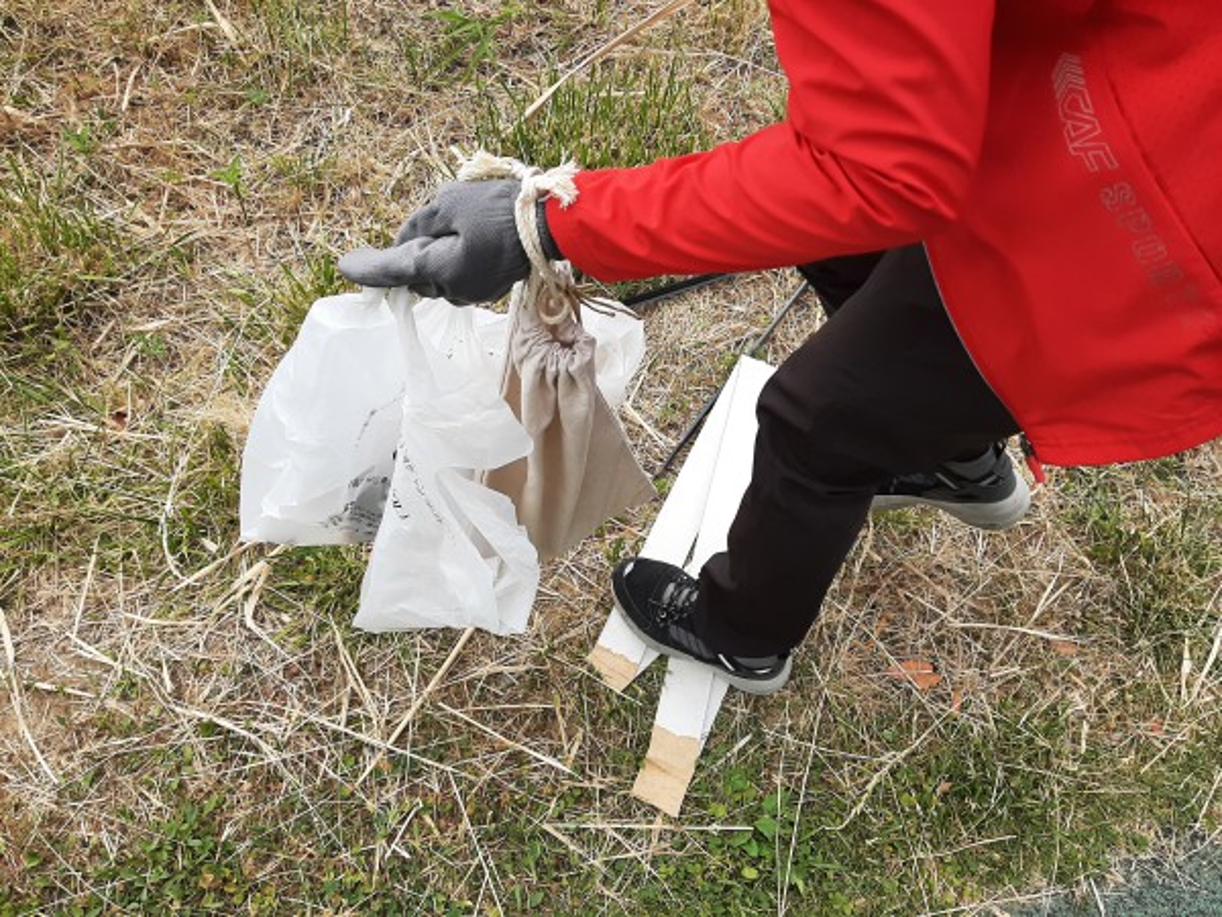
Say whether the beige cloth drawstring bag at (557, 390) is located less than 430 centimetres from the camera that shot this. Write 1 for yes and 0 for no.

1

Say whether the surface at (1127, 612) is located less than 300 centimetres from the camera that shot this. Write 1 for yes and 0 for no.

1

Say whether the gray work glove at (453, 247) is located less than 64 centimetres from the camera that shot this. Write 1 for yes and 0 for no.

0

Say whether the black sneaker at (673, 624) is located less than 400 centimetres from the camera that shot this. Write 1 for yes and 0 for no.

1

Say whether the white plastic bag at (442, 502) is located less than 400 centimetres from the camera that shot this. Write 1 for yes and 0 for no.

1

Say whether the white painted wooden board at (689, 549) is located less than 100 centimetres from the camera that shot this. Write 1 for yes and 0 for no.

0

